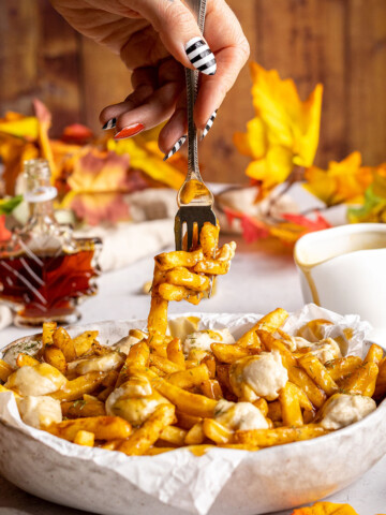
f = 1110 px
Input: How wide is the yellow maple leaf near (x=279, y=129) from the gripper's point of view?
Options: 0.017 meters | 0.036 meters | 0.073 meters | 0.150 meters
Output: 0.073 meters
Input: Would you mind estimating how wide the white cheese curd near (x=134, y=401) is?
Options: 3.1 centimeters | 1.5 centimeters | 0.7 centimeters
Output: 3.1 centimeters
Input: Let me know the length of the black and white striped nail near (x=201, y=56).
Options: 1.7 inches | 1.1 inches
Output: 1.1 inches
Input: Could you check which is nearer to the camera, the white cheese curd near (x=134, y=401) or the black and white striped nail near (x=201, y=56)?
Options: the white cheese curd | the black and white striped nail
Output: the white cheese curd
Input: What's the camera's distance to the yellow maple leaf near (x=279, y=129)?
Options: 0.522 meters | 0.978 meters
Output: 0.978 meters
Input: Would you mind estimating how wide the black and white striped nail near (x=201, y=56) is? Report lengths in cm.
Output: 1.5 centimeters
